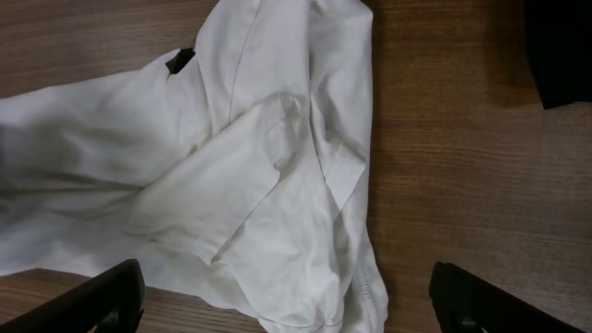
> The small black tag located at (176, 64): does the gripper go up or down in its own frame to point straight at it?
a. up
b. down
a. up
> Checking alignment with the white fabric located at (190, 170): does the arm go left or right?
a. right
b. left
b. left
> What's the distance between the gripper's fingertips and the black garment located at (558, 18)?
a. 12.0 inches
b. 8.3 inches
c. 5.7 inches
b. 8.3 inches
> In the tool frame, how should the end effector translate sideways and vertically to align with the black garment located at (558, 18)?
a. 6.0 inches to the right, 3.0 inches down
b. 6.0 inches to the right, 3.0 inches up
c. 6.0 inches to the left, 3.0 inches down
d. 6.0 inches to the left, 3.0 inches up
b. 6.0 inches to the right, 3.0 inches up
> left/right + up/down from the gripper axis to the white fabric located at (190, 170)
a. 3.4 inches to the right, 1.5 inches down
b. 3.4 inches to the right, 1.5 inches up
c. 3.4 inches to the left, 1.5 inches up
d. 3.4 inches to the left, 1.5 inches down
d. 3.4 inches to the left, 1.5 inches down
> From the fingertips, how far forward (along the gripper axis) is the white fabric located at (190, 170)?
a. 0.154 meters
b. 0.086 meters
a. 0.154 meters
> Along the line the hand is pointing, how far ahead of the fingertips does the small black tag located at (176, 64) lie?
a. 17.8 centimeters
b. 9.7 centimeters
a. 17.8 centimeters
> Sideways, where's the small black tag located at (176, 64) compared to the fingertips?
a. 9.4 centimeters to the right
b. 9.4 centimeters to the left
b. 9.4 centimeters to the left
